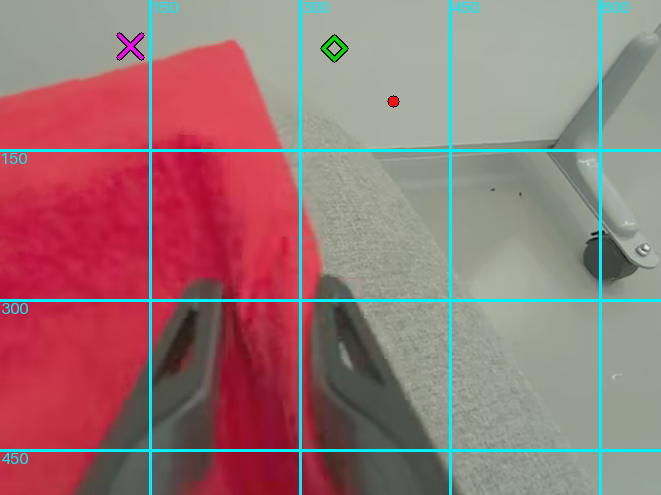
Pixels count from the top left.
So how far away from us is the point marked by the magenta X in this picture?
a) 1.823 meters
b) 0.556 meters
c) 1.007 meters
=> b
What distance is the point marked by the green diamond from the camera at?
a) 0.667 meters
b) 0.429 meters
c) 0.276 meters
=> a
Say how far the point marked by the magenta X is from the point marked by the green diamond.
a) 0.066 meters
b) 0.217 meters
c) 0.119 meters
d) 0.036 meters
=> b
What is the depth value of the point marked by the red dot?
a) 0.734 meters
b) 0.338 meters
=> a
